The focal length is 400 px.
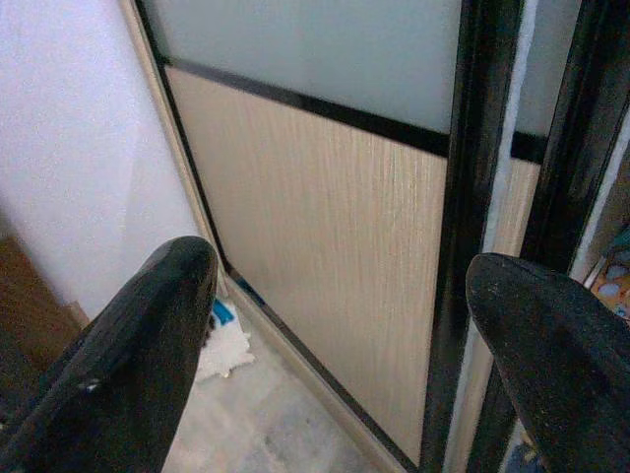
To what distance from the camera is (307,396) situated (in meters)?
0.908

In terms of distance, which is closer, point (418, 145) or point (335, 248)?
point (418, 145)

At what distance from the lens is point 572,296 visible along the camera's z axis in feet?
0.235

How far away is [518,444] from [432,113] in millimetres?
428

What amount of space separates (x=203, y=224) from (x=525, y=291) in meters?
1.056

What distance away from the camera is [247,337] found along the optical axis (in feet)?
3.491

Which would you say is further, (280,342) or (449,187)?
(280,342)

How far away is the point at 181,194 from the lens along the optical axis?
3.441 feet

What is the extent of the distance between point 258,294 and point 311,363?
10.40 inches

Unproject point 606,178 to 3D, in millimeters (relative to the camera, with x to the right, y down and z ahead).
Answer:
(196, -38, 271)

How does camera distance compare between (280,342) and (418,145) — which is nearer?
(418,145)

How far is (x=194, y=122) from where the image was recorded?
2.754 ft

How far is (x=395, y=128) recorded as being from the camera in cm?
36.9

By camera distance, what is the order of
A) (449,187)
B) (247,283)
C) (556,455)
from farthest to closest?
(247,283)
(449,187)
(556,455)

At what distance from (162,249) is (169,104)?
2.978 ft

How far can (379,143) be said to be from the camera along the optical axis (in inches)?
15.38

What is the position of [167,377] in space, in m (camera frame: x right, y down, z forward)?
(-0.027, 0.025, 0.071)

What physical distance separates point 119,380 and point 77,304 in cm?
110.0

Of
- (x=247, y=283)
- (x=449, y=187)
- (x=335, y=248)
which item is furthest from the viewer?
(x=247, y=283)

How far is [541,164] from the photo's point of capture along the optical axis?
0.293 meters

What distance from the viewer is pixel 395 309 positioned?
49.8cm

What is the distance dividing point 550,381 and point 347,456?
0.839m

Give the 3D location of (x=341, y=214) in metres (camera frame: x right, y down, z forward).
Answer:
(0.029, -0.026, 0.504)
